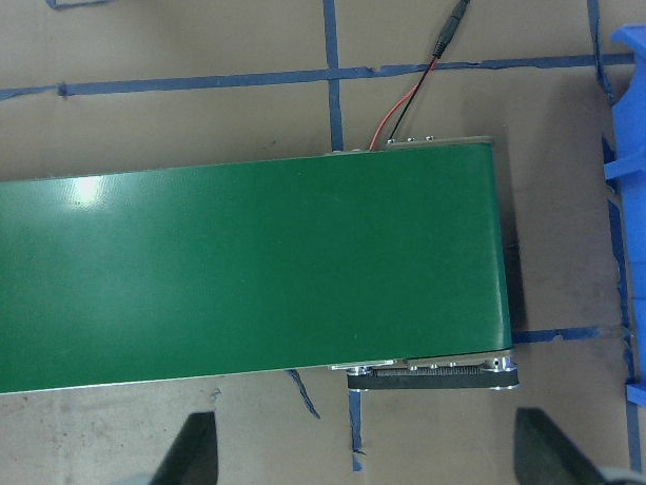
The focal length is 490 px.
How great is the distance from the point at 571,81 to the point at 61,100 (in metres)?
0.45

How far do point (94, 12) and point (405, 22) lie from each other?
0.27 metres

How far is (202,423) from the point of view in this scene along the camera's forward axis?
137 mm

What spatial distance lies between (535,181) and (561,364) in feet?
0.52

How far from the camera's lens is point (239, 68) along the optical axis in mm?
430

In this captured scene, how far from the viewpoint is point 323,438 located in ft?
1.36

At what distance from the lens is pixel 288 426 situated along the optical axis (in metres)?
0.42

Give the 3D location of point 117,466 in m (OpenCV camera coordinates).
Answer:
(-0.173, 0.189, 0.413)

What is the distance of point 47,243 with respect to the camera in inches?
13.83

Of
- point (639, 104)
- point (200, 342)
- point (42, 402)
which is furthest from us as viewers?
point (42, 402)

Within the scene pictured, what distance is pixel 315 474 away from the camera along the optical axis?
16.29 inches

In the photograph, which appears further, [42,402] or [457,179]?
[42,402]

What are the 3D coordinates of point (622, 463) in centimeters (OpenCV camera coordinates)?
(25.7, 19.0, 41.6)

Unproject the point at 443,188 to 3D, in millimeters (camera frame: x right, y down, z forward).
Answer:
(87, -39, 354)

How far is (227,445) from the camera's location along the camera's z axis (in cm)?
41.5

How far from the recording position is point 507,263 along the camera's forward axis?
423mm

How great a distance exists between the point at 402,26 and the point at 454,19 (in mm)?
46

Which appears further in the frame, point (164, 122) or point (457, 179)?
point (164, 122)

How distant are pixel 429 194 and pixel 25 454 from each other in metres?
0.40

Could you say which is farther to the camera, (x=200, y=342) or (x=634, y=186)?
(x=634, y=186)

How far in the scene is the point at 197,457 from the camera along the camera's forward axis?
0.411 ft

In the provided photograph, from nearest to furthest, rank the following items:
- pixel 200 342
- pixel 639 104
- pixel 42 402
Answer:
pixel 200 342 → pixel 639 104 → pixel 42 402

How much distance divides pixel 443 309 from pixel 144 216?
0.22 m
